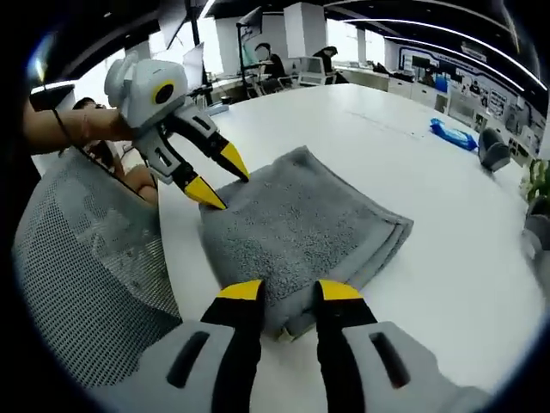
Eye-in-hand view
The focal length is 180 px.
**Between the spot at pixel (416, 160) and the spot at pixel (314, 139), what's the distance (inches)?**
8.6

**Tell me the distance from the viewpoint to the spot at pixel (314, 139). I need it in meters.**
0.364

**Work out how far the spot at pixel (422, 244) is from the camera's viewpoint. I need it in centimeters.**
16.5

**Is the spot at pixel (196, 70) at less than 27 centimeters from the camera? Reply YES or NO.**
NO

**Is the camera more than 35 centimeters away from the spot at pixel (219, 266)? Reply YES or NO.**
NO

